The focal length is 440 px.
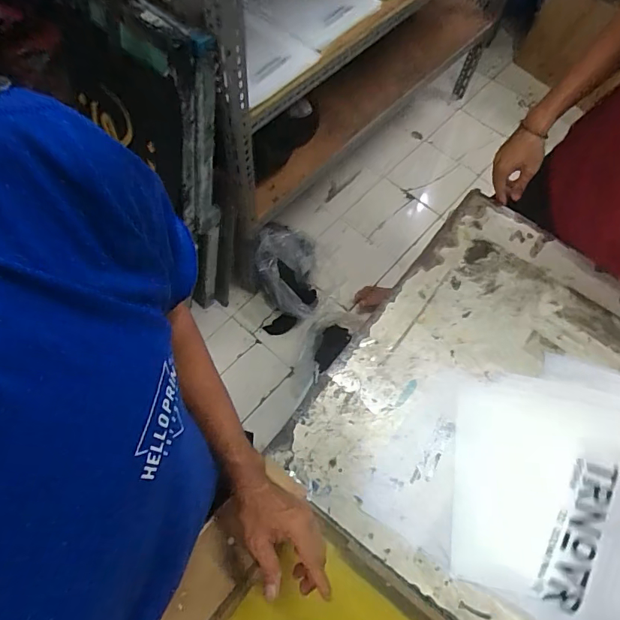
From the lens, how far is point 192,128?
898 millimetres

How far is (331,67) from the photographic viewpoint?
107.3 cm

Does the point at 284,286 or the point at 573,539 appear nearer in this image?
the point at 573,539

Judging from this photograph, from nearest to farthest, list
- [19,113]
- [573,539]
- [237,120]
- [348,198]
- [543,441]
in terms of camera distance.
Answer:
1. [19,113]
2. [573,539]
3. [543,441]
4. [237,120]
5. [348,198]

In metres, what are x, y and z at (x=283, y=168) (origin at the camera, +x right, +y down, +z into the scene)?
(-0.079, -0.420, 1.314)

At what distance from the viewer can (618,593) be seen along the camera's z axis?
0.545 meters

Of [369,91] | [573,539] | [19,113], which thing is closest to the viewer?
[19,113]

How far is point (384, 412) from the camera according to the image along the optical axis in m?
0.667

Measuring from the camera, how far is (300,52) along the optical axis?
1.021 meters

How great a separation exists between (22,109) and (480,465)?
26.20 inches

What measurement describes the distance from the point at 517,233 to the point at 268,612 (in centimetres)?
74.6

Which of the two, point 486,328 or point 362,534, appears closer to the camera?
point 362,534

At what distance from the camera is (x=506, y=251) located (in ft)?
2.641

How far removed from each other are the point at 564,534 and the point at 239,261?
43.96 inches

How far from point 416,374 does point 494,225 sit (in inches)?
13.44

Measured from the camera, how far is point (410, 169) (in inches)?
74.56

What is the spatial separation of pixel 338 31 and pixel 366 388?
93.3 cm

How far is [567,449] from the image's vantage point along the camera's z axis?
63.7 centimetres

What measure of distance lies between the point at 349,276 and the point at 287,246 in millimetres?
287

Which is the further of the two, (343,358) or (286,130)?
(286,130)

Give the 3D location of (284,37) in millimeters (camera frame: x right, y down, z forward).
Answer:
(-59, -638, 1035)

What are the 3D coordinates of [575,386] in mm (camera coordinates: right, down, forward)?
(410, 118, 685)

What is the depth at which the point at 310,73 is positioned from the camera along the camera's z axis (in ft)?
3.450
